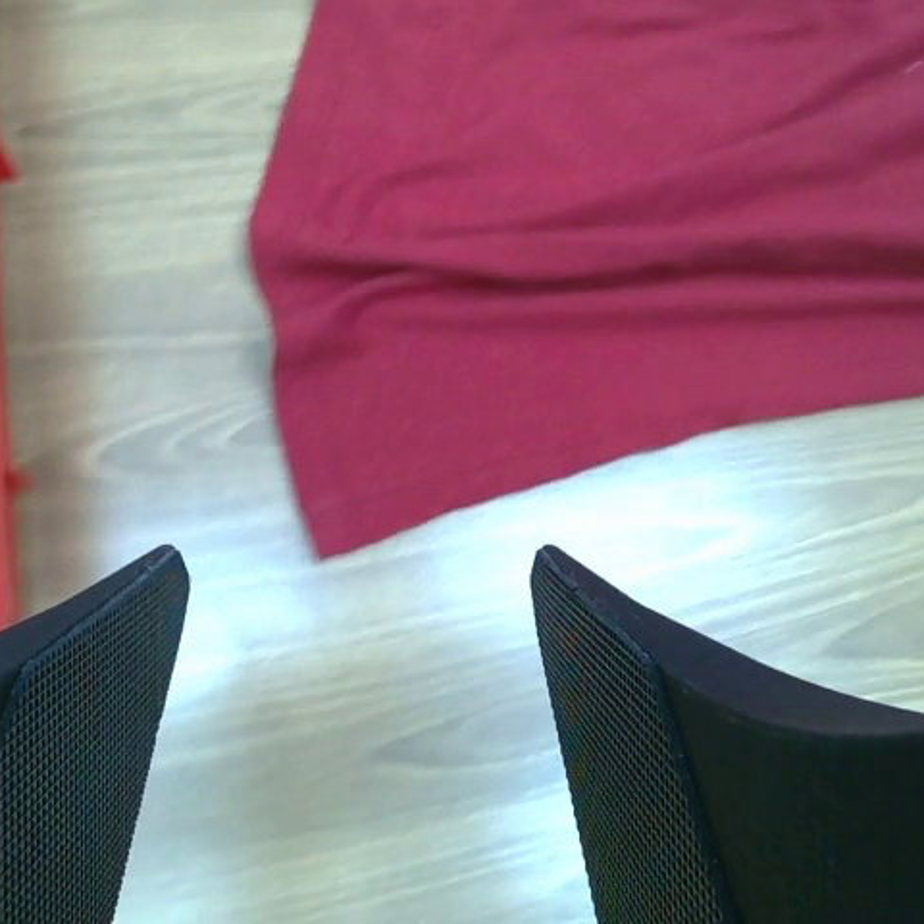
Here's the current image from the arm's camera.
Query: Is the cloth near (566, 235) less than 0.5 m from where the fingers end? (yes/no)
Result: yes
